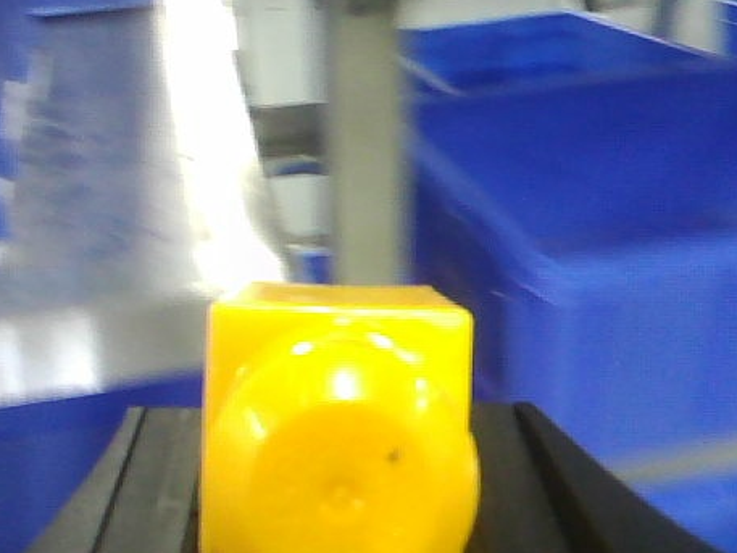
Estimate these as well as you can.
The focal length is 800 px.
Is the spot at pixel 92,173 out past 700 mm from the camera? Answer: No.
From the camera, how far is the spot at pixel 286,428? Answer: About 8.1 cm.
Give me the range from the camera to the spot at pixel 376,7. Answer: About 43.8 cm.
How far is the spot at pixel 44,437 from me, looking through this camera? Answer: About 93.2 cm.
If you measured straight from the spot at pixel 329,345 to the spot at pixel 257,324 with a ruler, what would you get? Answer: About 1.0 cm.
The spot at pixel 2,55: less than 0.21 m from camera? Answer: No.
